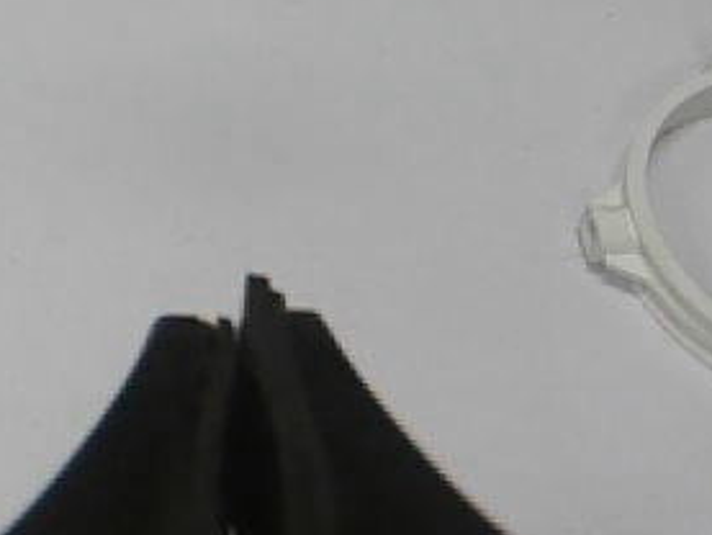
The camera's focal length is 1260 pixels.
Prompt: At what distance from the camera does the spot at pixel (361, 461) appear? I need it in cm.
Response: about 9.4 cm

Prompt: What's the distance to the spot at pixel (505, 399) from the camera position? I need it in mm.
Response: about 390 mm

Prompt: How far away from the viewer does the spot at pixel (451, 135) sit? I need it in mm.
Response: about 438 mm

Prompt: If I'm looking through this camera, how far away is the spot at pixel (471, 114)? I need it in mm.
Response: about 444 mm

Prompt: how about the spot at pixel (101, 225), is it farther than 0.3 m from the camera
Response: yes

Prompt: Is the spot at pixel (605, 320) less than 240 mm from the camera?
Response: no

